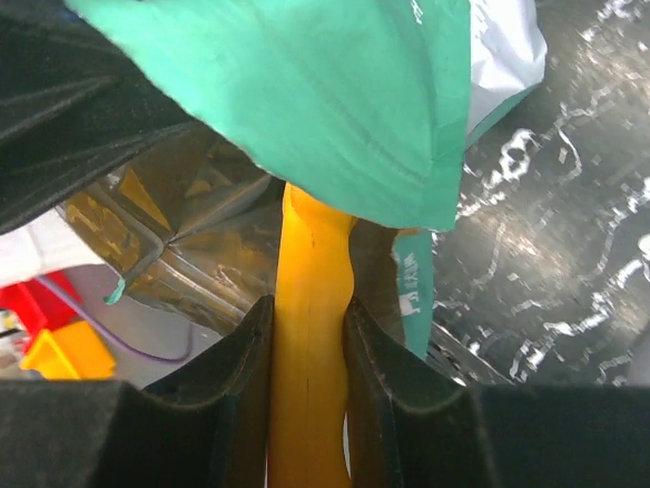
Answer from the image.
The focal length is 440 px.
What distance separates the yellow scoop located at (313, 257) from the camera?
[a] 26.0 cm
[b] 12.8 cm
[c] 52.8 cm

[b] 12.8 cm

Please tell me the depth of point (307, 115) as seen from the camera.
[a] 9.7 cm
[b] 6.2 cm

[a] 9.7 cm

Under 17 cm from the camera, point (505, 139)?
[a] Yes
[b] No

[b] No

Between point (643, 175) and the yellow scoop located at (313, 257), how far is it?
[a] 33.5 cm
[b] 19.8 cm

[a] 33.5 cm

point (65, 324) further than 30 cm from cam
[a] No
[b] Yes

[b] Yes

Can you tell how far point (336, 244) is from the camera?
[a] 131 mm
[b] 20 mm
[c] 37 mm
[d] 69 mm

[a] 131 mm

